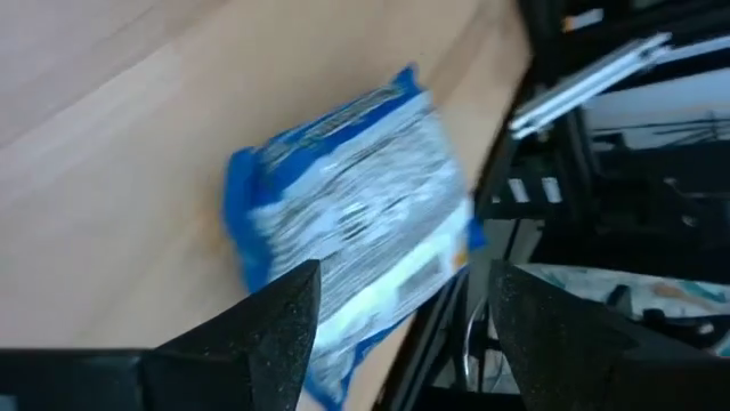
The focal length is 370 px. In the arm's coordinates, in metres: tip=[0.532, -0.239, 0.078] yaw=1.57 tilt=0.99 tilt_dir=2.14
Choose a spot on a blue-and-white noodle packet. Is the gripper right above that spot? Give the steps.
Blue-and-white noodle packet: pixel (348, 217)
Where the gripper would land: (336, 270)
Error right in the picture: about 0.005 m
Error up in the picture: about 0.019 m
Picture right, in the arm's axes = (cos(yaw), sin(yaw)) = (cos(1.57), sin(1.57)) = (0.001, 1.000)
Picture up, in the arm's axes = (-sin(yaw), cos(yaw)) = (-1.000, 0.001)
Move = error right * picture right + error up * picture up = 0.005 * (0.001, 1.000) + 0.019 * (-1.000, 0.001) = (-0.019, 0.005) m
New position = tip + move = (0.532, -0.239) + (-0.019, 0.005) = (0.513, -0.234) m
Distance to move = sqrt((-0.019)^2 + 0.005^2) = 0.01965 m
Lined up (within 0.02 m)? 0.01965 < 0.02, so yes
